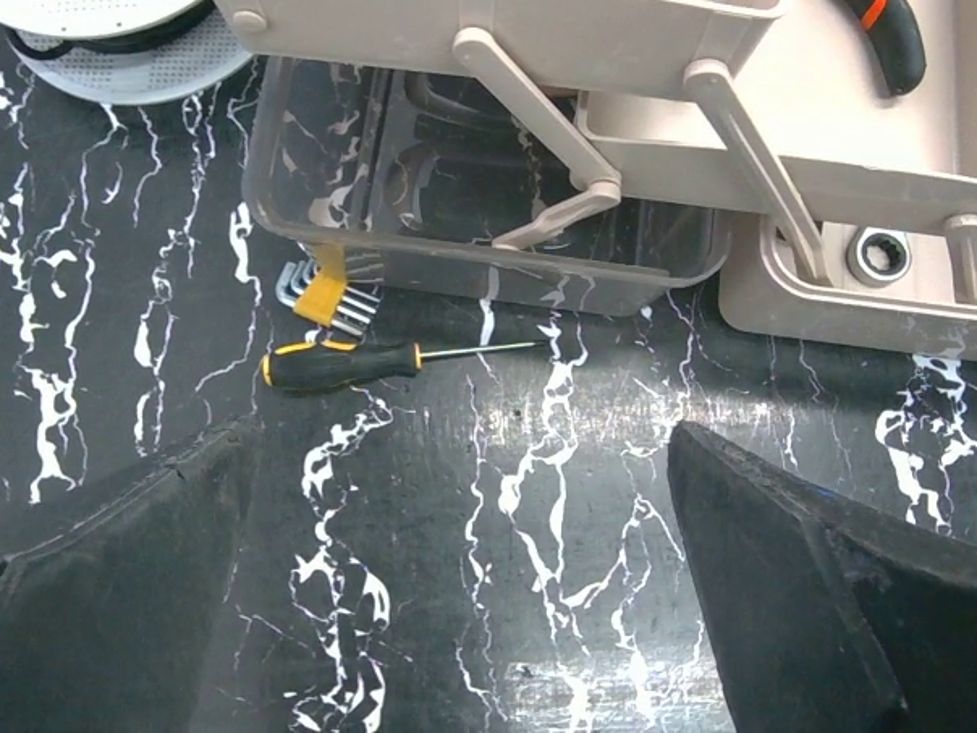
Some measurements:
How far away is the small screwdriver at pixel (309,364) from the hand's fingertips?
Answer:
24 cm
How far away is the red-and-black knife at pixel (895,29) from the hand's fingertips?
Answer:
27 cm
